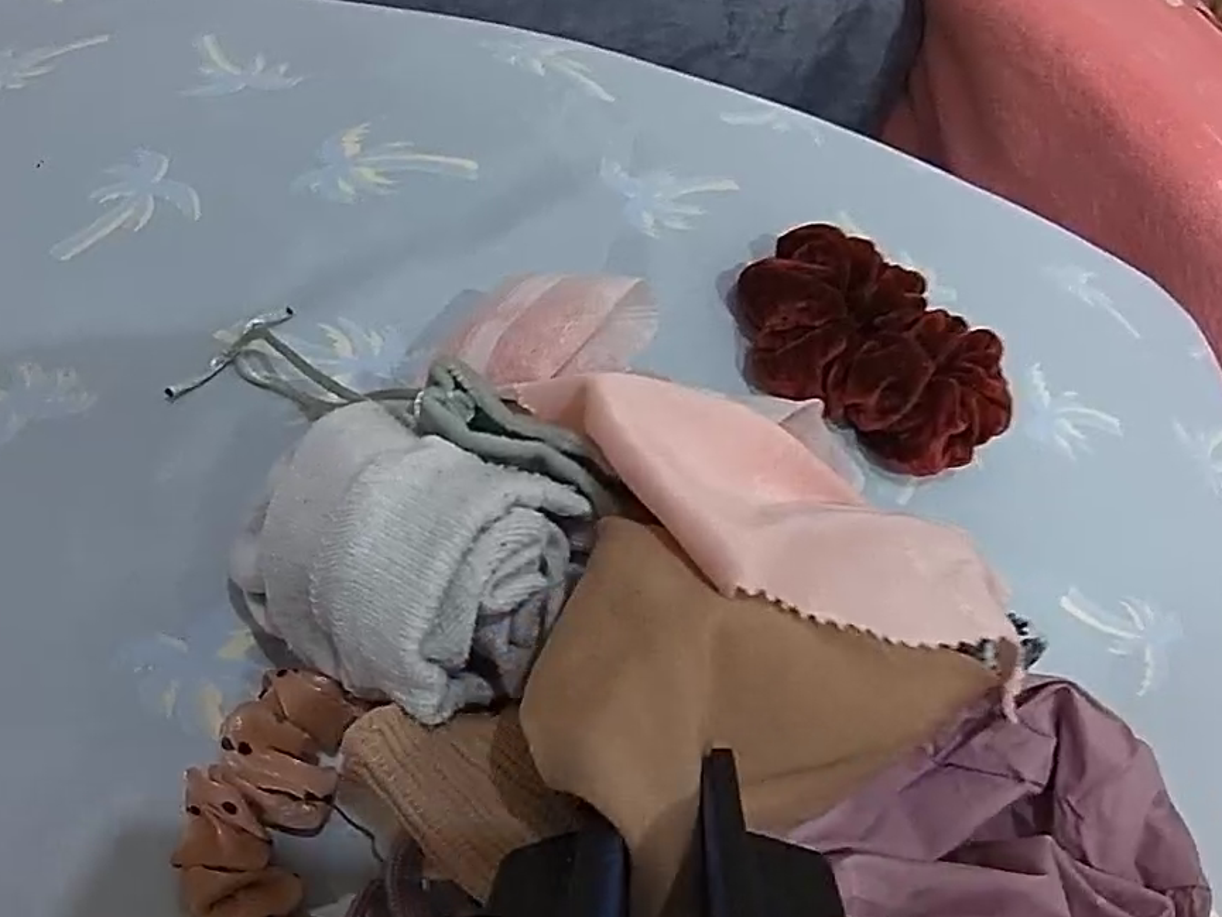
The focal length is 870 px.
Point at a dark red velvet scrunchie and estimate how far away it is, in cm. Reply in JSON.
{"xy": [875, 352], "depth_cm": 23.7}
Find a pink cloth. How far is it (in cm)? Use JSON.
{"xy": [769, 493], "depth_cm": 14.8}
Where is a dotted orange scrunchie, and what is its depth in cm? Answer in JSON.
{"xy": [253, 818], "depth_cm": 13.6}
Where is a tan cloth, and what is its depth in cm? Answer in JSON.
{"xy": [769, 677], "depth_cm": 13.0}
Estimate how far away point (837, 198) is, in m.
0.31
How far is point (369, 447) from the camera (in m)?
0.14
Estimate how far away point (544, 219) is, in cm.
24.8
